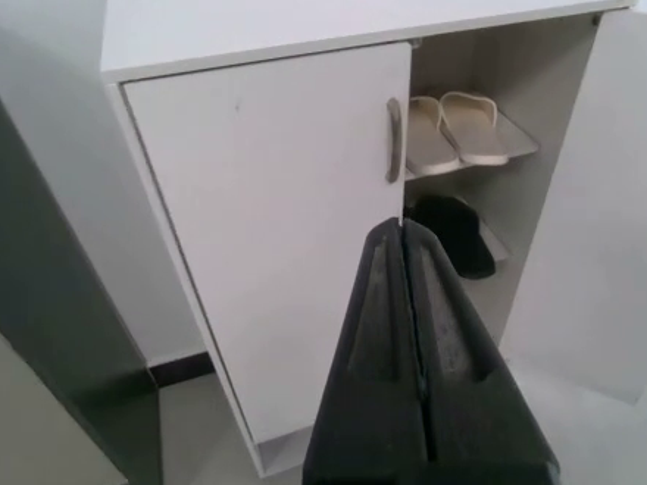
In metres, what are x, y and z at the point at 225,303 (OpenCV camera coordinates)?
(-0.106, 0.067, 0.531)

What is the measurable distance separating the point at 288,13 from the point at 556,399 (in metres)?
0.84

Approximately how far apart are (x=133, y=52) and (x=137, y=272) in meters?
0.48

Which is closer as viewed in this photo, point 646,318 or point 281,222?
point 281,222

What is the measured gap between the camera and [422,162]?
564 mm

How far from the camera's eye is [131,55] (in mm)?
376

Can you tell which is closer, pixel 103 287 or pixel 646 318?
pixel 646 318

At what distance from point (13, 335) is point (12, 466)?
23.5cm

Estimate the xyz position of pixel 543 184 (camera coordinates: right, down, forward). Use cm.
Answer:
(28.1, -7.4, 59.5)

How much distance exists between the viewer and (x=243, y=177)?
43.7cm

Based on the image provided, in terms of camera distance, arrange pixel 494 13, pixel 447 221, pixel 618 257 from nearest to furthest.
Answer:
pixel 494 13
pixel 618 257
pixel 447 221

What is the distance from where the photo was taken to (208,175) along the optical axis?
427mm

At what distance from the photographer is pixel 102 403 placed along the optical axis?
66.0cm

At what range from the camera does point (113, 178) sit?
0.69 m

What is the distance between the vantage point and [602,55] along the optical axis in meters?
0.47

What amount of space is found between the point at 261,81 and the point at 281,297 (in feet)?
0.81

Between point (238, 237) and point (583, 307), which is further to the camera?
point (583, 307)

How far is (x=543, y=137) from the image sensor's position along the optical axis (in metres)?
0.58

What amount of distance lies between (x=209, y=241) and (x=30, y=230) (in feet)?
0.83

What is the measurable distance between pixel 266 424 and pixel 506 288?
42.4 centimetres

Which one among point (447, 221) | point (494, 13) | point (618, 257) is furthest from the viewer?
point (447, 221)

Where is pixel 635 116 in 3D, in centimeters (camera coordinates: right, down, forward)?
(33.3, -13.5, 48.8)

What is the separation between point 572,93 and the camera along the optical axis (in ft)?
1.69
